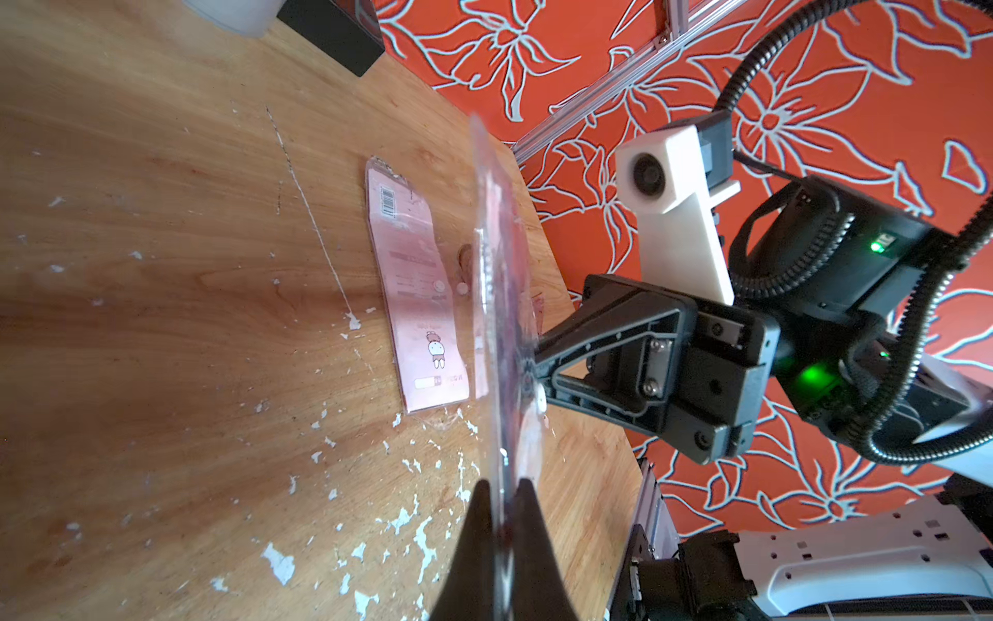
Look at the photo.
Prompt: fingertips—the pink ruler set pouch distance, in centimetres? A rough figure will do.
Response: 27

